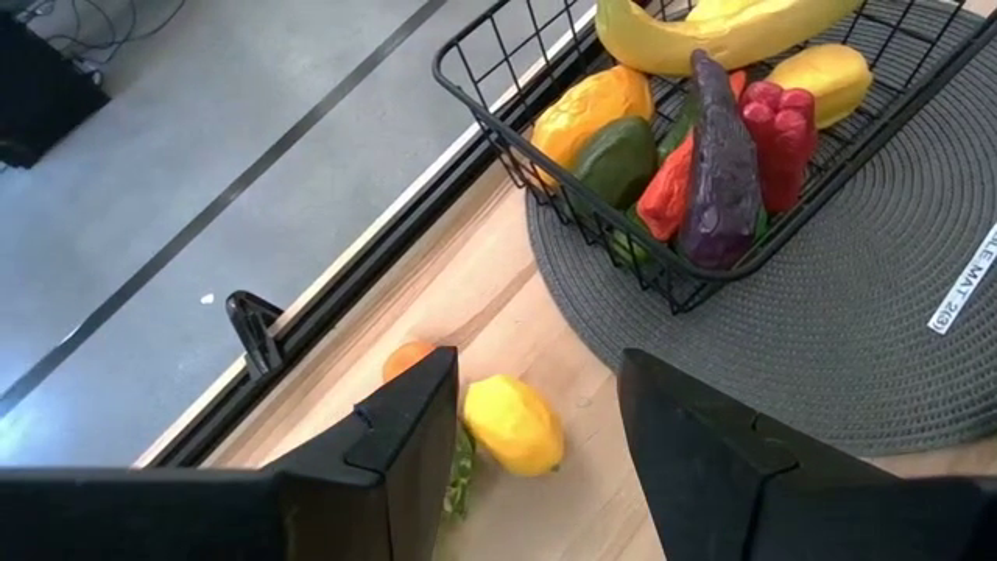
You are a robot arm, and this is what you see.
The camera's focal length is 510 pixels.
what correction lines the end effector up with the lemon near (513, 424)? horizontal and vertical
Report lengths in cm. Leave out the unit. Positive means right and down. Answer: (-0.4, 11.5)
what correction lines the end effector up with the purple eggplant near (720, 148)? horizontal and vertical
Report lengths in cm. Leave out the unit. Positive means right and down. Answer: (10.7, -3.2)
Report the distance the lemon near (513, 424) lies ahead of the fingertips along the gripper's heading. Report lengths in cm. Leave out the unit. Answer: 14.4
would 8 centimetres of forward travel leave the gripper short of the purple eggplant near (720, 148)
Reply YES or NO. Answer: YES
